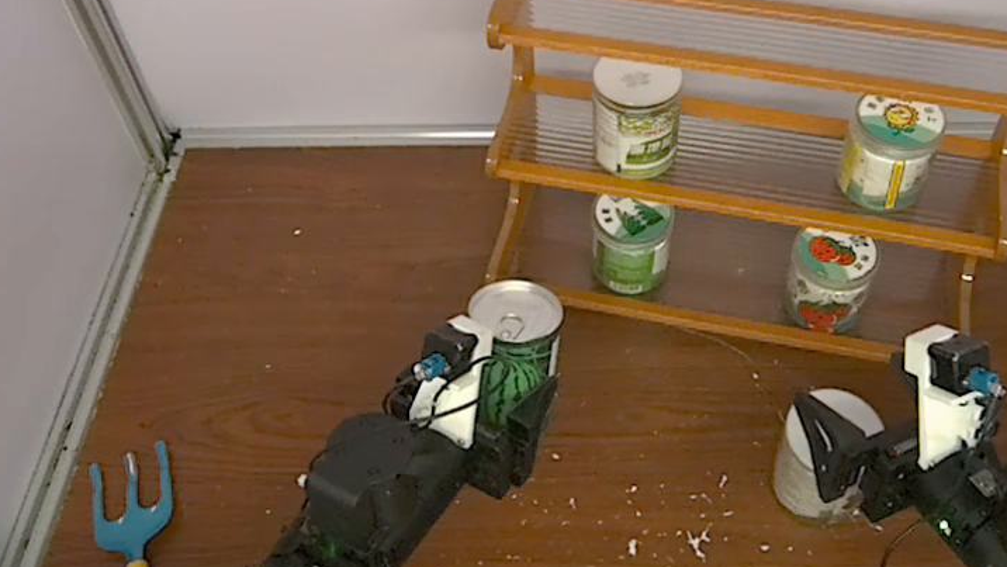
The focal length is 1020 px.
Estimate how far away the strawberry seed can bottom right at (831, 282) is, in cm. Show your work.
Physical size ≈ 10.6 cm
Endpoints: (825, 334), (837, 229)
Size in pixels = √((837 - 825)² + (334 - 229)²) = 106 px
Distance from the camera = focal length × physical size / size in pixels = 1020 × 10.6 / 106 = 102.0 cm
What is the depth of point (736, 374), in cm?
102.6
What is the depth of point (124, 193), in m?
1.240
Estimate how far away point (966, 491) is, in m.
0.678
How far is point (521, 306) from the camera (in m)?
0.823
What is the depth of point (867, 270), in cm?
97.9
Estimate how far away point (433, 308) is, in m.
1.089
